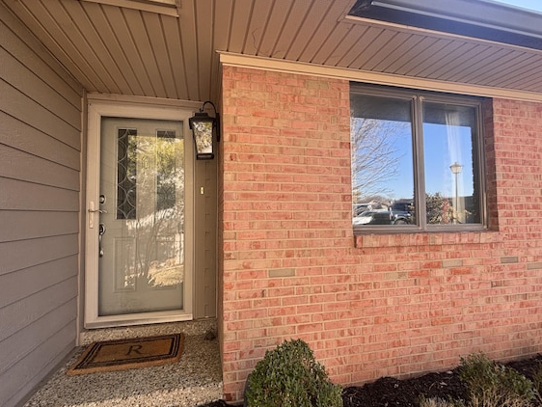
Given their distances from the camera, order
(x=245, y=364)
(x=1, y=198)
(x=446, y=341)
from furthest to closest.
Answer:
(x=446, y=341) → (x=245, y=364) → (x=1, y=198)

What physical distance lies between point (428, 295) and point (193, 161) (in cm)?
261

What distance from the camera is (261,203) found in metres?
2.09

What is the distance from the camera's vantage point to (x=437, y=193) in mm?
2749

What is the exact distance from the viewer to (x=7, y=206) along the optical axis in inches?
65.5

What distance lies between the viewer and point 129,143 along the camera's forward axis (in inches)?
113

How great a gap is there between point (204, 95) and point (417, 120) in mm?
2112

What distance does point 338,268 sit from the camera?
7.30 ft

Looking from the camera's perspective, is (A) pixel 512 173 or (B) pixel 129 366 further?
(A) pixel 512 173

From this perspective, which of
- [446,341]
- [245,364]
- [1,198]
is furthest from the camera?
[446,341]

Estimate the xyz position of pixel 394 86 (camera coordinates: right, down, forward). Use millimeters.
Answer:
(1142, -1081, 2554)

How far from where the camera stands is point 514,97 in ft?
9.15

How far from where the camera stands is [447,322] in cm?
245

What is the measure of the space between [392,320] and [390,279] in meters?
0.35

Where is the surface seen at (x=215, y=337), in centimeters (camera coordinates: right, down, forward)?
(-56, 134, 270)

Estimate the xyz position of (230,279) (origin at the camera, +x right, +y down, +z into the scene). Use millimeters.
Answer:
(-303, 558, 1995)

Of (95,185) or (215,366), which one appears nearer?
(215,366)

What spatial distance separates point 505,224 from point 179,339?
333 cm

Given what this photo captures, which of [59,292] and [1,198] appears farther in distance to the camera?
[59,292]

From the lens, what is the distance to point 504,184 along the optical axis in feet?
8.87

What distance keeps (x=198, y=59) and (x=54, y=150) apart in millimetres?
1371

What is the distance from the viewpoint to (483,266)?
259 centimetres

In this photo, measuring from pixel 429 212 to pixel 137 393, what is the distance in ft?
9.37
